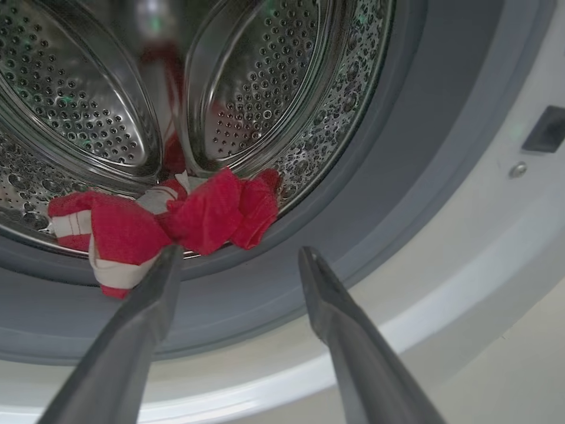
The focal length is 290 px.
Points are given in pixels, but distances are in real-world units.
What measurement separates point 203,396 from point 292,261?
5.11 inches

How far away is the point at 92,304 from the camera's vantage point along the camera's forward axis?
0.528 feet

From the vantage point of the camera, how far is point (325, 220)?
0.171 meters

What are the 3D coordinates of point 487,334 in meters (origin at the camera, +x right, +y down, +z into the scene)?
(0.154, 0.093, 0.235)

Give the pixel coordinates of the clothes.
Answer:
[163, 217]

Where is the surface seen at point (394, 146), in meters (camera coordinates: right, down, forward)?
(0.052, -0.030, 0.141)

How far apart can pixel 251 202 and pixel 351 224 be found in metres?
0.078

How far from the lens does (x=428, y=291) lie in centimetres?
19.3

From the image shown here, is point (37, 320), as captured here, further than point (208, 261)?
No

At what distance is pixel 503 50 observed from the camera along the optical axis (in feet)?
0.337

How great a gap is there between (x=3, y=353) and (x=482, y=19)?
10.14 inches

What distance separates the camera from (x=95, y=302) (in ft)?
0.535

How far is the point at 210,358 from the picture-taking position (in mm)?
191

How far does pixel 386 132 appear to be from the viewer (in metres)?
0.145

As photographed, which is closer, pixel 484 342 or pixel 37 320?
pixel 37 320

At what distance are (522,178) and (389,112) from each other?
7.4cm

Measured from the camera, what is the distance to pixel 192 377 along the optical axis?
0.199 meters

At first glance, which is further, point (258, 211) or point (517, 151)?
point (258, 211)
